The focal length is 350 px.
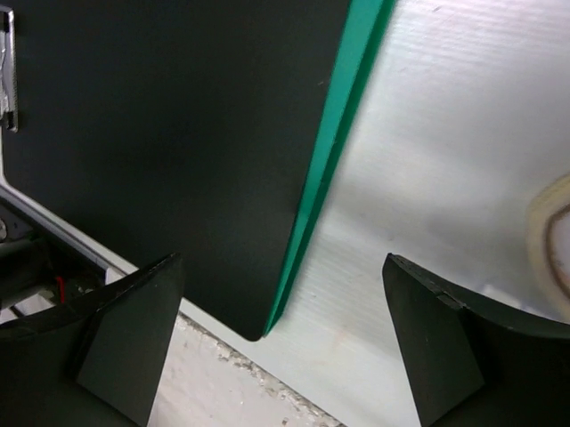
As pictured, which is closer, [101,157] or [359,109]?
[359,109]

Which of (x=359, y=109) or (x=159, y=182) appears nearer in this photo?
(x=359, y=109)

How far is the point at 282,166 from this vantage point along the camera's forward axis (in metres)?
0.190

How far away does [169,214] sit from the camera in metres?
0.243

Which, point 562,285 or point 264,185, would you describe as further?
point 264,185

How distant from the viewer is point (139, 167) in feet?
0.809

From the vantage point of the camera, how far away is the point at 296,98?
0.175 metres

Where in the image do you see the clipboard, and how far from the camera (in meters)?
(178, 132), 0.220 meters

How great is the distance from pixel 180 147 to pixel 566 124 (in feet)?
0.639

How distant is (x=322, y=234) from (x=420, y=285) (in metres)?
0.096

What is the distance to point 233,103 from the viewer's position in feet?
0.636

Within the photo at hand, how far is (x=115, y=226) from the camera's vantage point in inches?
10.90

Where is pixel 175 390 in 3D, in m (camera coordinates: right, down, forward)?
(-0.106, 0.177, 0.344)

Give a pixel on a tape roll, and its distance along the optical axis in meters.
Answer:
[554, 239], 0.144 meters

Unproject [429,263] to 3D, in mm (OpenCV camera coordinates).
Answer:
(74, 26, 174)

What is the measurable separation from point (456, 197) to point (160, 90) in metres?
0.180

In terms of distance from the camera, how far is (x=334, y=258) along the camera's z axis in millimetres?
201

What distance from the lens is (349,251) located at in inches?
7.67

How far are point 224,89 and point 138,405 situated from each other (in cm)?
15.5
